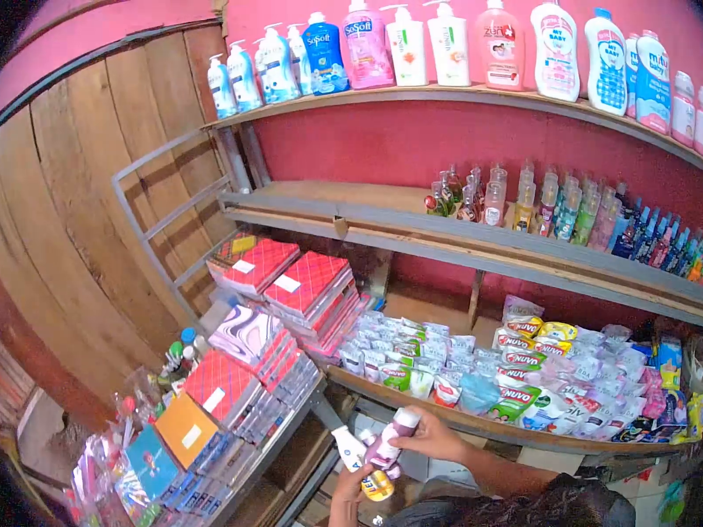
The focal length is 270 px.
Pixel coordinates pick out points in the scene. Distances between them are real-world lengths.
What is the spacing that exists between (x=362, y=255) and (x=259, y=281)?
0.432 meters

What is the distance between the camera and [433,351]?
73.4 cm

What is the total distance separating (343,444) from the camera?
426mm

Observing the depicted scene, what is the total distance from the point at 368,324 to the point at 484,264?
441 millimetres

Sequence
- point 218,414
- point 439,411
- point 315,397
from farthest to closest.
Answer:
point 315,397 > point 439,411 > point 218,414

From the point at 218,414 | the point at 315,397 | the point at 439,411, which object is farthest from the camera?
the point at 315,397

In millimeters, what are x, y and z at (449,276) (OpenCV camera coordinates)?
(354, 47, 928)

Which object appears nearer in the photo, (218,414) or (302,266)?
(218,414)

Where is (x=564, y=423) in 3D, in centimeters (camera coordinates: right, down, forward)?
(57.8, 44.6, 46.2)

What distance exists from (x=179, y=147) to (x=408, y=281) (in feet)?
3.555

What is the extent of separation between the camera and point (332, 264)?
891mm

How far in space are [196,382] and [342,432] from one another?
476 millimetres

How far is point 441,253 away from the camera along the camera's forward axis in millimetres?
592

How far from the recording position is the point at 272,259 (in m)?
0.917

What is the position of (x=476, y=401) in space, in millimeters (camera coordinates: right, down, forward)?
(331, 375, 599)

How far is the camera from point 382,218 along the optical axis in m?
0.641

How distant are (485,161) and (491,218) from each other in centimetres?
25.1

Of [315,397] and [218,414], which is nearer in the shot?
[218,414]

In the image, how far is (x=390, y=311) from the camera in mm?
1084

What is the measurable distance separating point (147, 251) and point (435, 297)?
112.4cm

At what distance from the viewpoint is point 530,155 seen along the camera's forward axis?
57.2 centimetres

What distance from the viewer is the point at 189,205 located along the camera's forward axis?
93.5 centimetres
